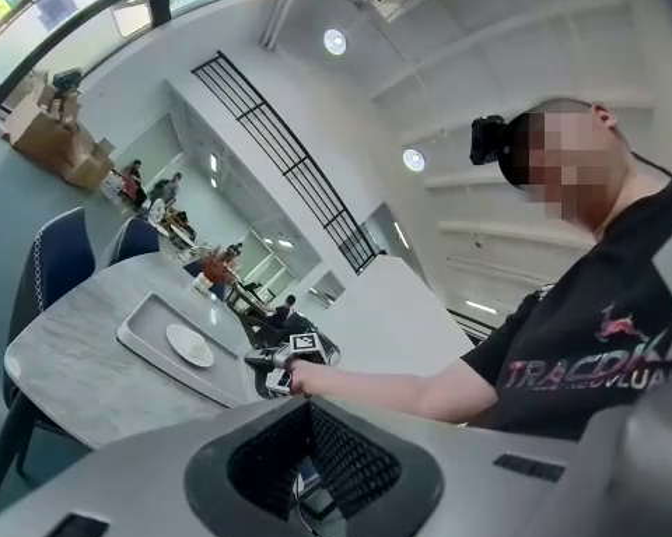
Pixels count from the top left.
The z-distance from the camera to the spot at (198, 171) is 506.5 centimeters.
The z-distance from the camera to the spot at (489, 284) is 536.8 centimeters.
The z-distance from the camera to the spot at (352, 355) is 338.4 centimeters.
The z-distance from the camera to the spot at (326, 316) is 410.7 centimeters.
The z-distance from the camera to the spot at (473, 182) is 420.9 centimeters.
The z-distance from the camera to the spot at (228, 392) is 45.4 centimeters.
